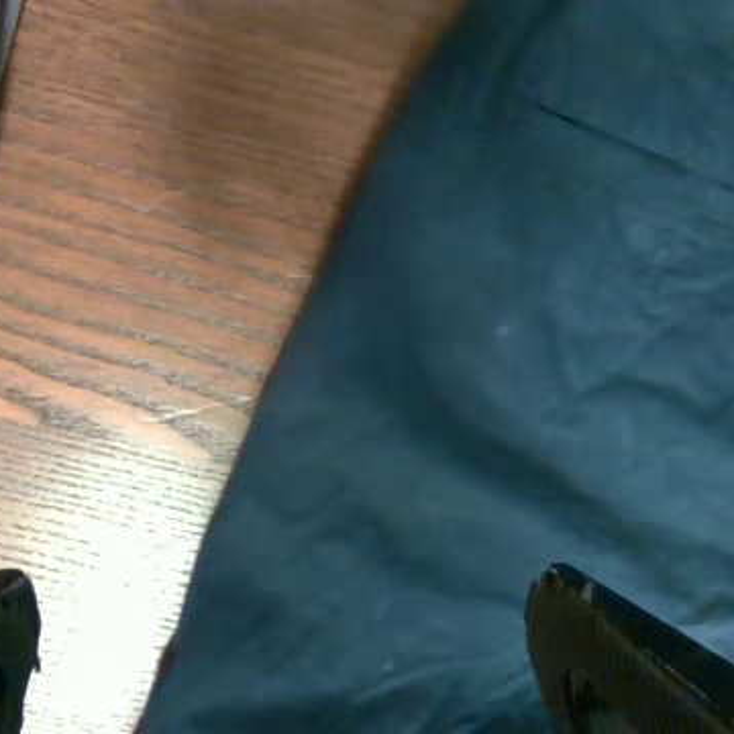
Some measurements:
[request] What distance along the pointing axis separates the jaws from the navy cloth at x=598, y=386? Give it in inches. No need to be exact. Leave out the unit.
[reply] 6
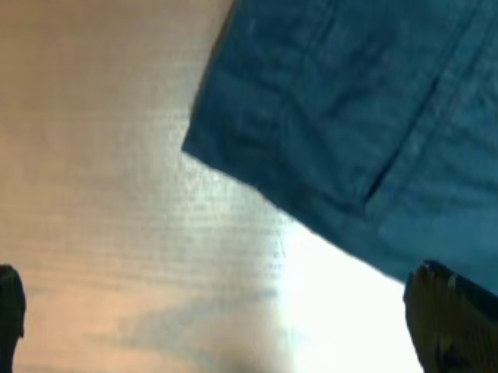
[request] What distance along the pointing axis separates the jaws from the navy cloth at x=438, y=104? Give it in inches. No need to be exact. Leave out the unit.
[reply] 5
